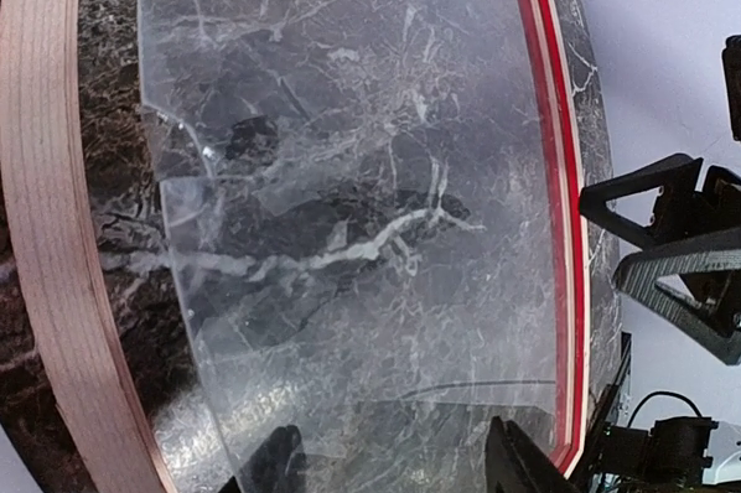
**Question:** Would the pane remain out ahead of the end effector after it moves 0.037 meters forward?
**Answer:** Yep.

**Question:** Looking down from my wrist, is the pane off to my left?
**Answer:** Yep.

